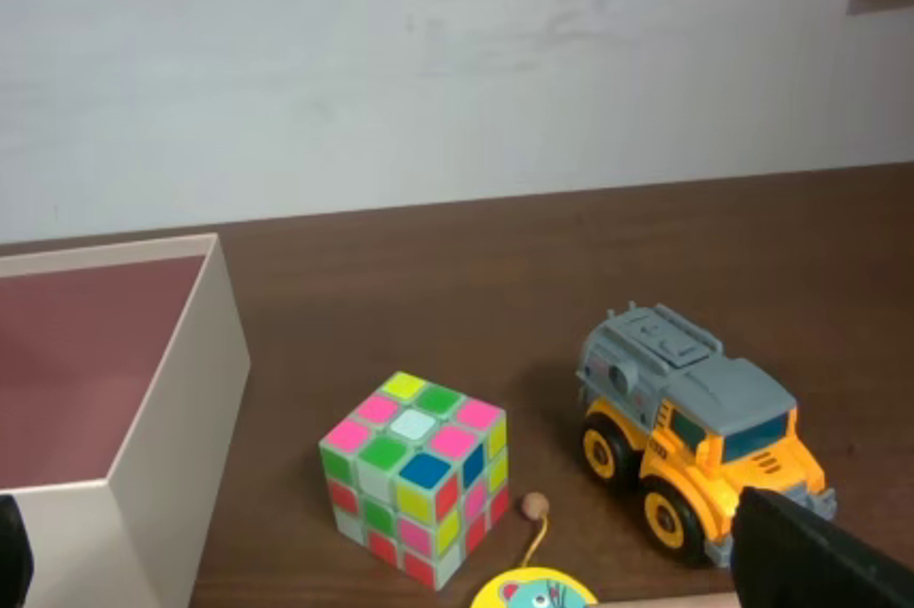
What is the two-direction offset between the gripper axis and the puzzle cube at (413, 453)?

right: 1.9 cm and down: 10.3 cm

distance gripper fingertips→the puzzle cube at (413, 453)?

18.0 cm

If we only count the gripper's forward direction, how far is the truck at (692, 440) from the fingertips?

14.2 cm

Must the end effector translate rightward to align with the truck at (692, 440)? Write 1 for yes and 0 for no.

1

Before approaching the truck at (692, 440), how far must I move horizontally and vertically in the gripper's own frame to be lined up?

right: 12.5 cm and down: 9.3 cm

